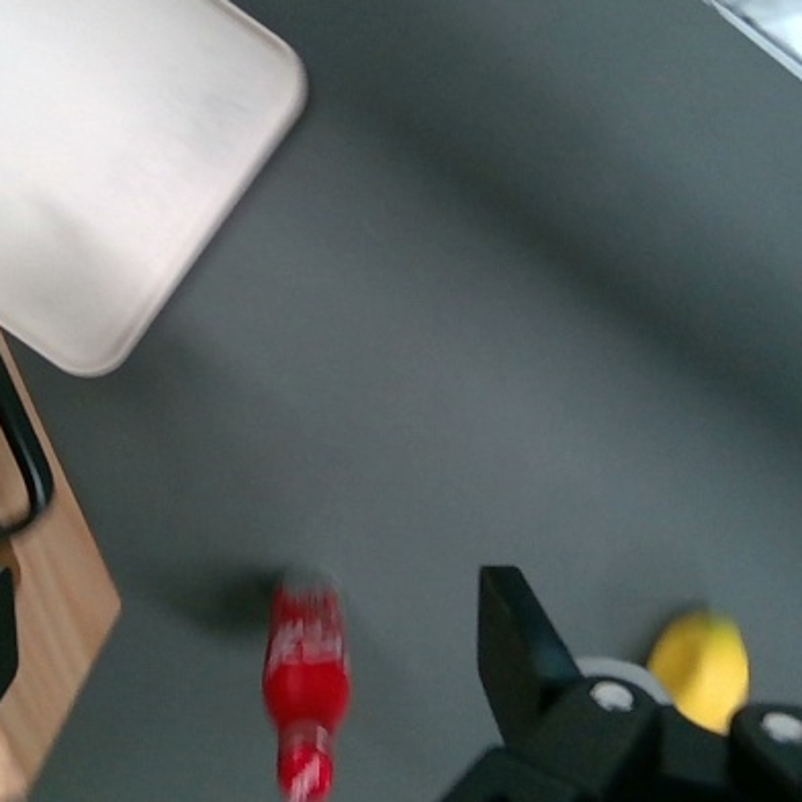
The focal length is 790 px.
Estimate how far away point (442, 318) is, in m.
0.549
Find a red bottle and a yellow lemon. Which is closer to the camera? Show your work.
Red bottle: pixel (307, 674), depth ≈ 44.5 cm
Yellow lemon: pixel (698, 657), depth ≈ 52.8 cm
Compare the depths: 44.5 < 52.8
Answer: red bottle
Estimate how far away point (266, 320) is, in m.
0.552
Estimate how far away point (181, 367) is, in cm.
55.8
